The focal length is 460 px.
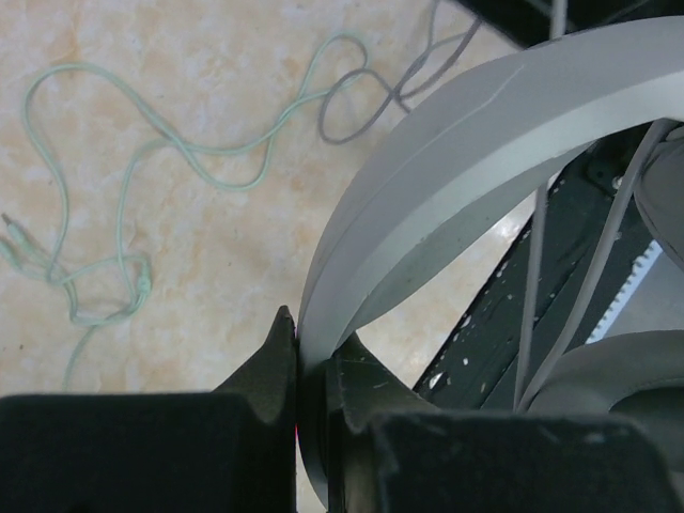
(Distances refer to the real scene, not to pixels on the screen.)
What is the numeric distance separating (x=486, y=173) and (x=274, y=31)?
41.5 cm

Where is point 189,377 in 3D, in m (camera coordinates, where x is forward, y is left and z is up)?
(0.437, 0.147, -0.117)

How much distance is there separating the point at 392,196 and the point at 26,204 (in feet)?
1.45

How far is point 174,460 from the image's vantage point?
1.31 inches

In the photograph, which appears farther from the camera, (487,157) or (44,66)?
(44,66)

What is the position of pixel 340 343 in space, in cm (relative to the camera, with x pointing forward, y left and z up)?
(10.4, 0.1, -2.0)

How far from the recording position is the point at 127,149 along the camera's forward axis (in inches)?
16.58

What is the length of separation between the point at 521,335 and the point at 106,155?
0.44 metres

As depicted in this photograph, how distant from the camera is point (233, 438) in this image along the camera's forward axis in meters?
0.04

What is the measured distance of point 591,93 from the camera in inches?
3.05

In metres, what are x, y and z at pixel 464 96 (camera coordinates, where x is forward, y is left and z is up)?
(0.097, -0.025, 0.033)

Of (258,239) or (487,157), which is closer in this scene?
(487,157)

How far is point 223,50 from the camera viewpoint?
429 mm

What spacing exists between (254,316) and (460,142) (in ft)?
1.25

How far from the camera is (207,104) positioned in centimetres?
42.9

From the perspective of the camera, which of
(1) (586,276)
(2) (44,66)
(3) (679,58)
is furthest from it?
(1) (586,276)

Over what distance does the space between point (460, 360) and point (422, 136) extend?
1.324 feet

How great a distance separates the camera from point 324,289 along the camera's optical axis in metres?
0.10

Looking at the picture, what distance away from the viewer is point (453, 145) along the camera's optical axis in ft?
0.28

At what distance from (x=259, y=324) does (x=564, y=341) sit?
0.980 feet

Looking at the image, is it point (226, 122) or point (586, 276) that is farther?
point (586, 276)

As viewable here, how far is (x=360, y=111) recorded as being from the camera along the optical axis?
0.45 metres

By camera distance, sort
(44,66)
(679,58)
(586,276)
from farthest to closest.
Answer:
(586,276) > (44,66) > (679,58)
